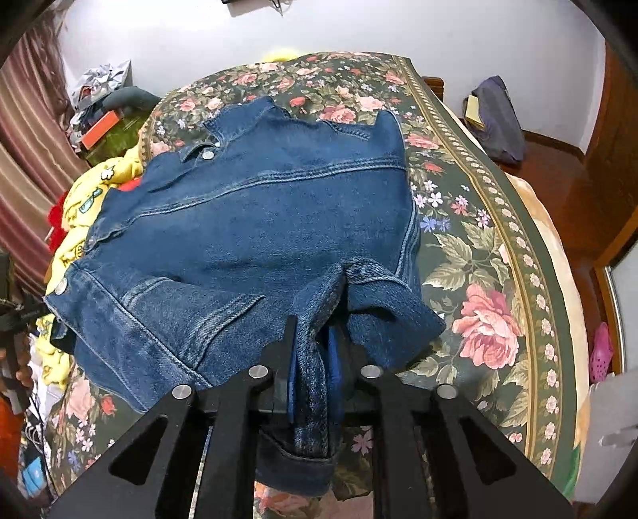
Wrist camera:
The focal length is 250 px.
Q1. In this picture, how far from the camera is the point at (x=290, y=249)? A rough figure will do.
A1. Its depth is about 168 millimeters.

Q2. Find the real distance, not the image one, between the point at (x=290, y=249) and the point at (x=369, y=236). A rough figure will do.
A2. About 55 millimeters, straight-line.

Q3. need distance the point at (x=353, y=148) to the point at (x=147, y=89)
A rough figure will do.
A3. I get 1858 millimeters.

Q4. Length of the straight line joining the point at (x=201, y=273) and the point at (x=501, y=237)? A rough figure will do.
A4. It comes to 251 millimeters.

